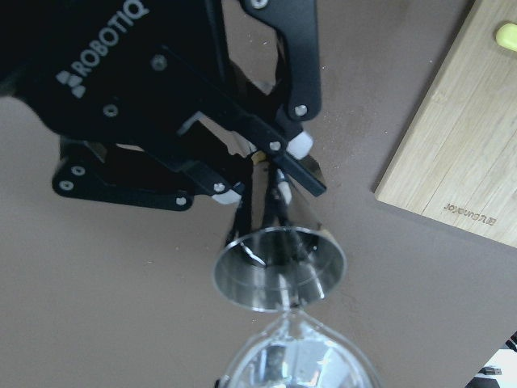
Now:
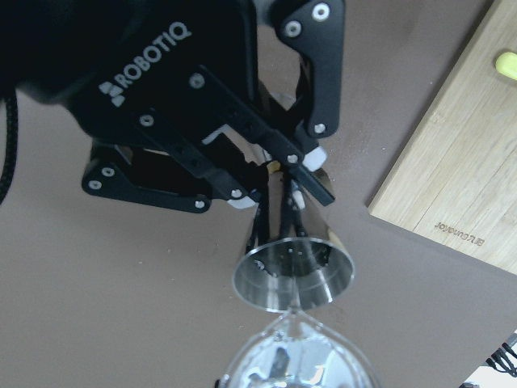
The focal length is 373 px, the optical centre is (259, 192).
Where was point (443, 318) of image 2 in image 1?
[459, 301]
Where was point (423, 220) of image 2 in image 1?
[432, 202]
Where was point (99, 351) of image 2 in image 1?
[115, 353]
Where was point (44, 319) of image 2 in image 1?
[59, 324]
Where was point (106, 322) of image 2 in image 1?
[120, 323]
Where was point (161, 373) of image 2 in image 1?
[178, 372]
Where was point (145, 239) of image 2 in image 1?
[152, 239]
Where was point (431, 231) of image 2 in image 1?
[441, 213]
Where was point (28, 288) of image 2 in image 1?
[42, 294]
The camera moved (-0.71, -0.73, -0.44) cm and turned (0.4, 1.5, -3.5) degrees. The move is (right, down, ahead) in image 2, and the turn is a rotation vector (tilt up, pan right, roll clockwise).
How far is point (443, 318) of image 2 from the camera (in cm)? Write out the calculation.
Same point in image 1: (459, 301)
Lens distortion: small
With the camera's turn undone = (459, 301) rotated by (-0.4, -1.5, 3.5) degrees = (440, 314)
Shift in y = 314 − 318 = -4 px, too small to triangulate
Estimated depth ≈ 57.8 cm
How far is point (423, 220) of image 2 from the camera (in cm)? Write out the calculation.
Same point in image 1: (432, 202)
Lens distortion: small
With the camera's turn undone = (432, 202) rotated by (-0.4, -1.5, 3.5) degrees = (419, 215)
Shift in y = 215 − 220 = -5 px, too small to triangulate
Estimated depth ≈ 49.5 cm
